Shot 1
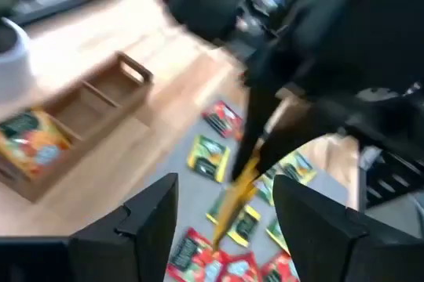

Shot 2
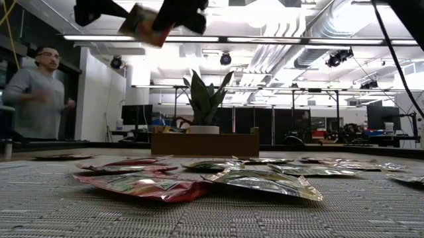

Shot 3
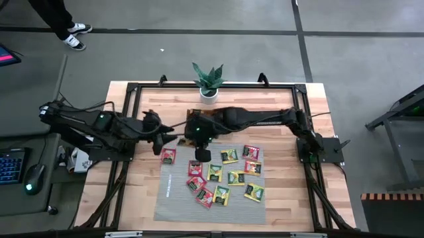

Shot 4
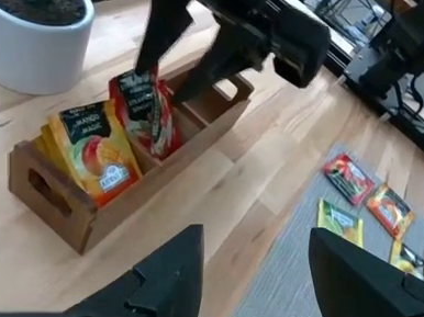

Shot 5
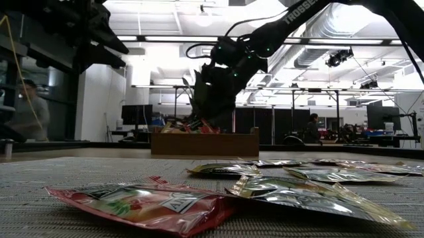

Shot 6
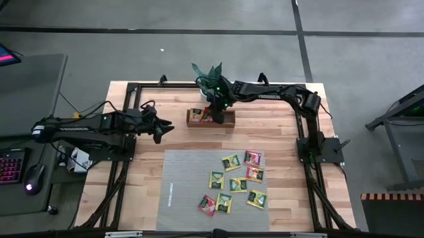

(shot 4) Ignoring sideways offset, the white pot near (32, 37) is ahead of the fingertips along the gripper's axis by 20.9cm.
